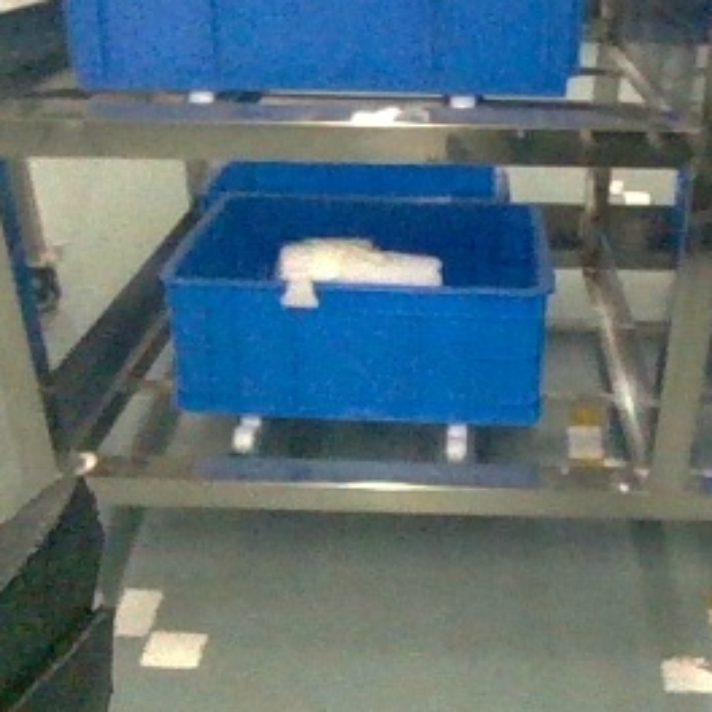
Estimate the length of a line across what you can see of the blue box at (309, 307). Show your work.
Physical size ≈ 40.2 cm
Edges: (170, 303), (542, 315)
Apparent size = √((542 - 170)² + (315 - 303)²) = 372 px
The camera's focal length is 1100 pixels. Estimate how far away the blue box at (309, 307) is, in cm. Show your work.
Distance from the camera = focal length × physical size / apparent size = 1100 × 40.2 / 372 = 118.9 cm
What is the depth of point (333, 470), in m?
1.17
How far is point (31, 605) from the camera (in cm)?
8.5
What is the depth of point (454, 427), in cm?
124.0
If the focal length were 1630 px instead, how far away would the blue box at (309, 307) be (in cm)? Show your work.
Distance from the camera = focal length × physical size / apparent size = 1630 × 40.2 / 372 = 176.1 cm
